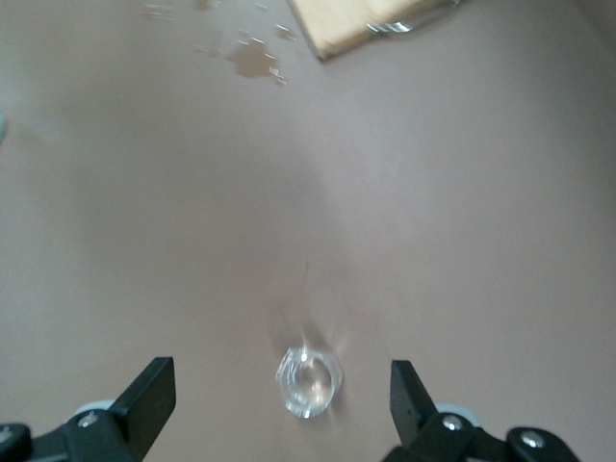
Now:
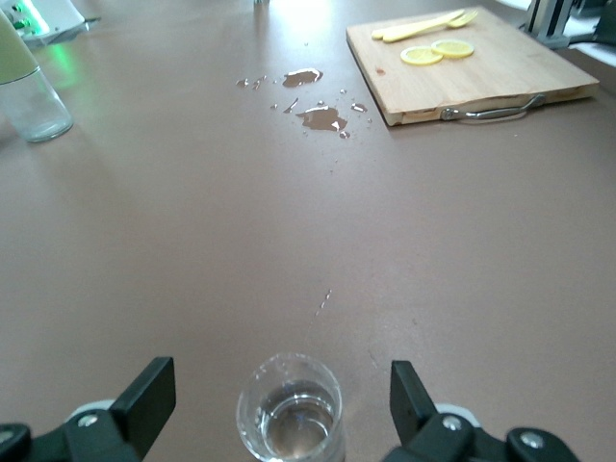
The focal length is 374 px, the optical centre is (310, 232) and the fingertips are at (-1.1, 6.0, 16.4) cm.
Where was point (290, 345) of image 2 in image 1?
[285, 324]
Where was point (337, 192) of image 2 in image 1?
[290, 154]
